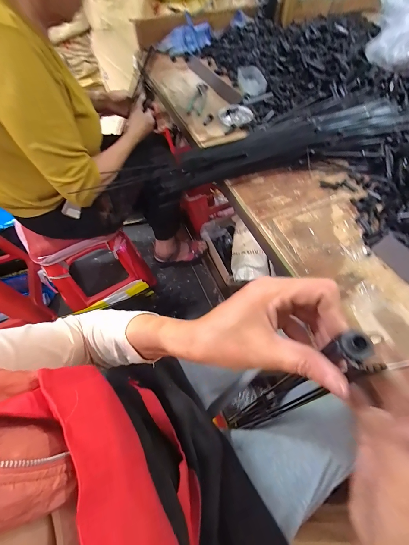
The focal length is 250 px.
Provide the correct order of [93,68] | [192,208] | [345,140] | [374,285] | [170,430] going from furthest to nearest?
[93,68]
[192,208]
[345,140]
[374,285]
[170,430]

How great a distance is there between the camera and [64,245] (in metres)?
0.830

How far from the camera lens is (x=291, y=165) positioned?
1.863 ft

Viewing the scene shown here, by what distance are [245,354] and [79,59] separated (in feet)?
7.586

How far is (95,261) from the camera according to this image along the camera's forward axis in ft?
4.357

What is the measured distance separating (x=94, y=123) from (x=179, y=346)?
635mm

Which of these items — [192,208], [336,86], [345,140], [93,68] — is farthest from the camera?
[93,68]

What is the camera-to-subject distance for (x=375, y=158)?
1.834ft

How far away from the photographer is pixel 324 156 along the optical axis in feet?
1.849

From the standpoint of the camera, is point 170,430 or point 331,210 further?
point 331,210

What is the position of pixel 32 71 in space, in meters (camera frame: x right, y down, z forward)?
(-0.320, -0.374, 0.464)

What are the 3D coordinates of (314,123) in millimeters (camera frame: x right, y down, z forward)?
(249, -338, 564)

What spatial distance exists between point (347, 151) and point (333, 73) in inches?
11.97

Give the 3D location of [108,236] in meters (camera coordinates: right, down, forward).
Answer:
(-0.340, -0.127, 0.888)

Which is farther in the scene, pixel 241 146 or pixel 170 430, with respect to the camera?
pixel 241 146

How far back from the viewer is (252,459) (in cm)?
40.7

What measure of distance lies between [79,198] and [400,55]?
895mm

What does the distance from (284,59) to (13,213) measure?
0.915m

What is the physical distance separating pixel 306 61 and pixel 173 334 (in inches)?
37.30

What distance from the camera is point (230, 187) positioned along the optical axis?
1.799 feet

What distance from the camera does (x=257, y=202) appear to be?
0.527 m

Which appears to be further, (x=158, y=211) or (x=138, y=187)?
(x=158, y=211)

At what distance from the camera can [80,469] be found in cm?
18.2
